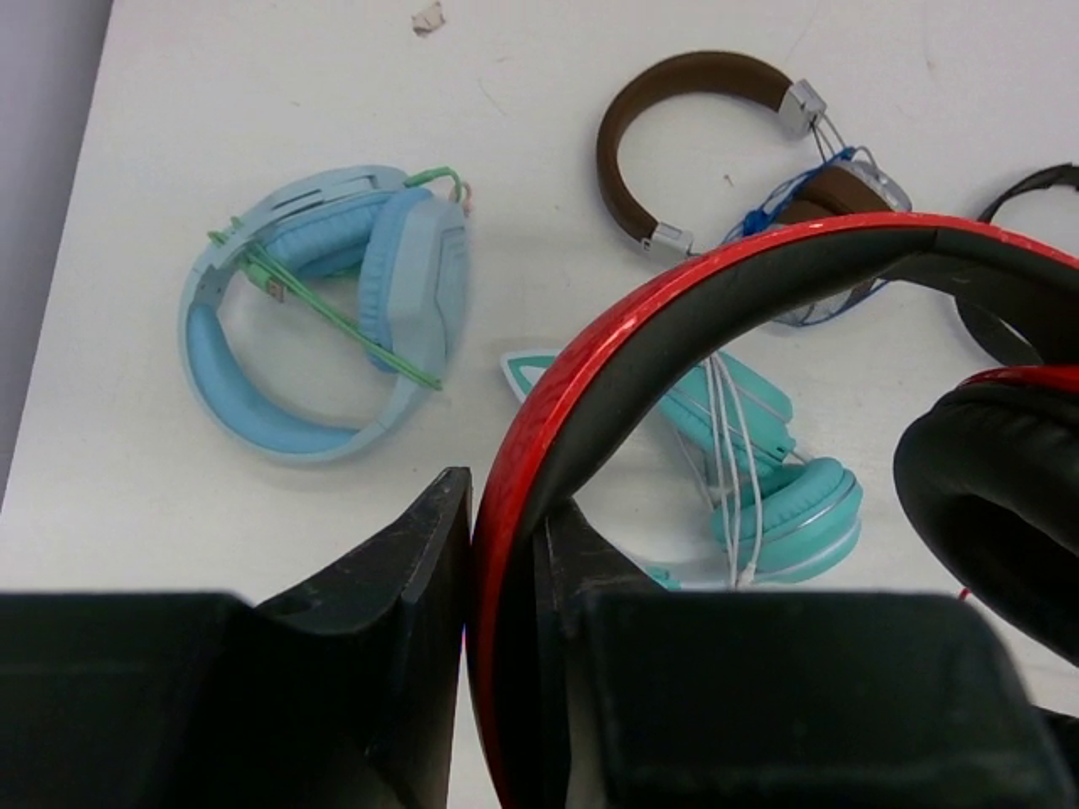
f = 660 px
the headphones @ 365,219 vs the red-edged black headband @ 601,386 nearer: the red-edged black headband
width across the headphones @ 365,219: 0.19 metres
